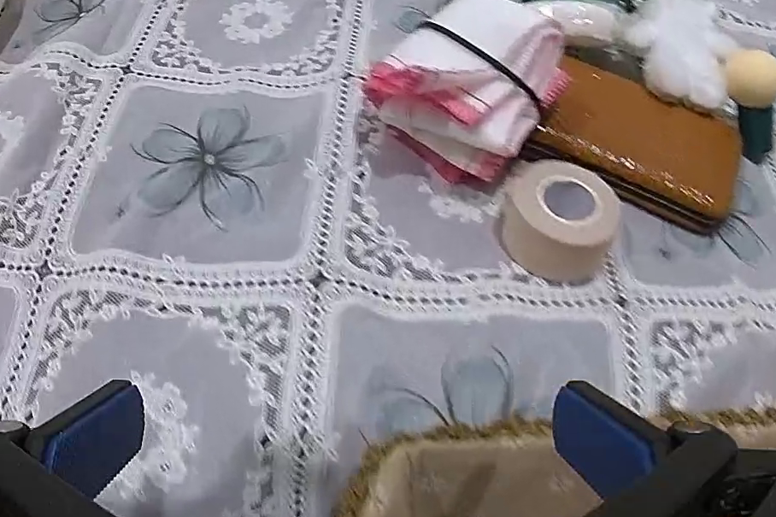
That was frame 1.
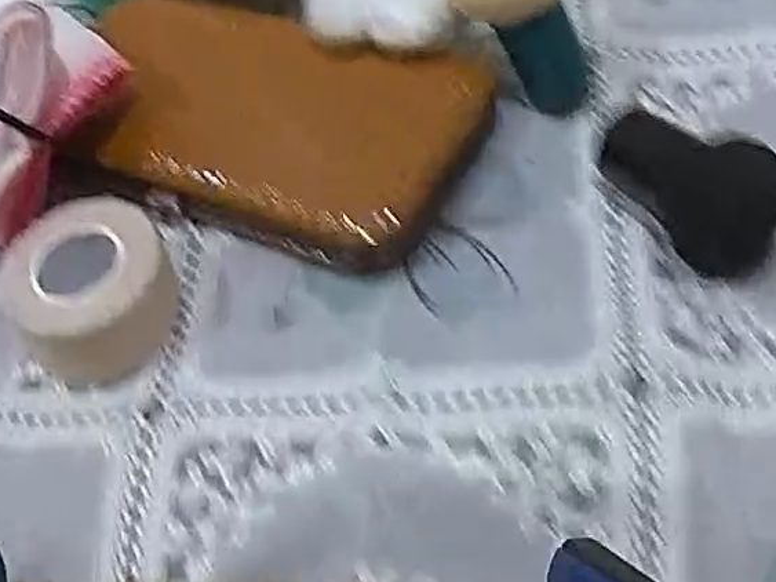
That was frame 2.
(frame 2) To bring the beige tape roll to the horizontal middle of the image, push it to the right.
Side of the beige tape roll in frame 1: right.
